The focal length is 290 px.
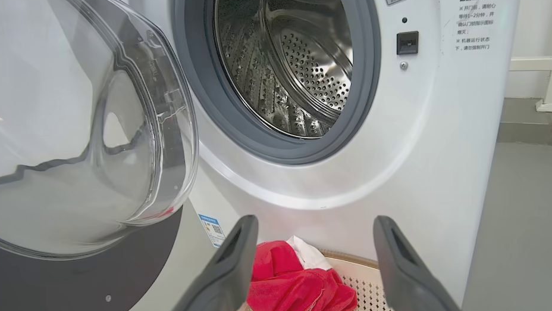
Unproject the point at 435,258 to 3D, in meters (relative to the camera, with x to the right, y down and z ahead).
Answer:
(0.225, 0.146, 0.385)

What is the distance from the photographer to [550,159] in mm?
758

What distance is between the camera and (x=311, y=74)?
747 millimetres

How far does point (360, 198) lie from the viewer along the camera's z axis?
0.408 meters

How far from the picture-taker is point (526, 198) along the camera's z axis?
2.161 ft

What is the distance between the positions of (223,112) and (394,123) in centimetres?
29.3

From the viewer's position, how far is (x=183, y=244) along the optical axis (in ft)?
2.679

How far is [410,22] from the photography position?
0.288m

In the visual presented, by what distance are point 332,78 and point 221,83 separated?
0.305 m

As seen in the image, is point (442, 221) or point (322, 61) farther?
point (322, 61)

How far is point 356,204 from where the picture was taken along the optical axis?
418mm

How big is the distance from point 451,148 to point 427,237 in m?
0.141

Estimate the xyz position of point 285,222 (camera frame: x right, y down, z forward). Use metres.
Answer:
(0.018, 0.125, 0.536)

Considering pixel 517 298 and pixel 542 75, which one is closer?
pixel 517 298

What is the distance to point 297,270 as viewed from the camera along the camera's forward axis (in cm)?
46.1

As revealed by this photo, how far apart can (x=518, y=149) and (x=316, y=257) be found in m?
0.800

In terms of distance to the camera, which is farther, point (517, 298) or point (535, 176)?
point (535, 176)
